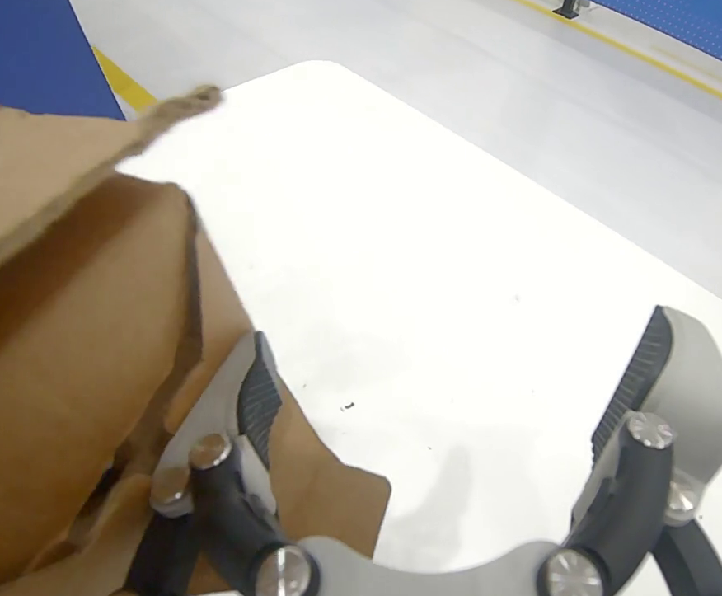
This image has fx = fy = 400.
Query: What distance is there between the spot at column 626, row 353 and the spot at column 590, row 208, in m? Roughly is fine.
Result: 1.36 m.
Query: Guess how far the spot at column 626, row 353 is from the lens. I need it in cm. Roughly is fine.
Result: 37 cm.
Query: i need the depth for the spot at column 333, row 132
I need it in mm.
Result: 568 mm.
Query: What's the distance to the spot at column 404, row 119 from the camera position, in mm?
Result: 592 mm.
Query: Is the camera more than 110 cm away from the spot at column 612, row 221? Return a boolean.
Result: True
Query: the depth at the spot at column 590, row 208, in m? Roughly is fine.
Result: 1.48 m.
